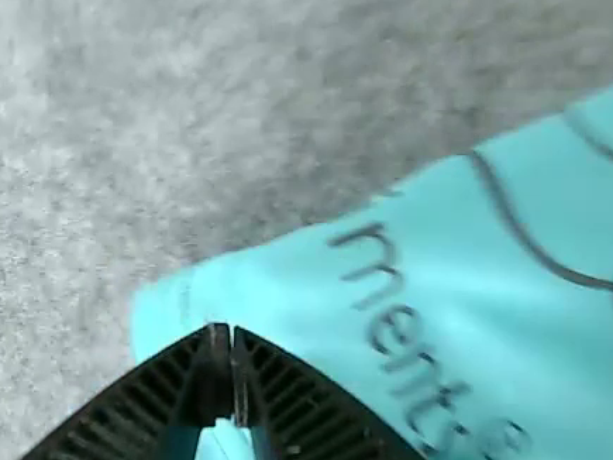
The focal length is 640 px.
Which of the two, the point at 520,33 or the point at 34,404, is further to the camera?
the point at 34,404

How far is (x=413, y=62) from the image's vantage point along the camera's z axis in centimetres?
17.5

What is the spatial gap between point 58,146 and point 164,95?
0.035 m

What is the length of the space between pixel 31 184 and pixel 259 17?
82 mm

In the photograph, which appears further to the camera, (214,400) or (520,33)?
(520,33)

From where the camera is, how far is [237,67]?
174 mm

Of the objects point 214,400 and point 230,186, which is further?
point 230,186

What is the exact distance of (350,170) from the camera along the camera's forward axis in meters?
0.183

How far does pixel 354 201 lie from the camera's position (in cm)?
18.5

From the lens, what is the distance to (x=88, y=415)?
3.85 inches

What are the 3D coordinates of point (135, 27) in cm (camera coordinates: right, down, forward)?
(-4.6, -5.5, 17.3)

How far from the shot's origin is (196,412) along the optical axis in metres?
0.115

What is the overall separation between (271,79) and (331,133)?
0.022 m

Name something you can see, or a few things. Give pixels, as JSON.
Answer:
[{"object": "teal shirt", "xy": [496, 332]}]

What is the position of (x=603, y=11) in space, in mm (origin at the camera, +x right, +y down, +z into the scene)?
(76, -56, 172)

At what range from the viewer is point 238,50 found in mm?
173

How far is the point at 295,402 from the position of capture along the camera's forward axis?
105 millimetres

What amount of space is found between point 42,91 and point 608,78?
0.153 metres
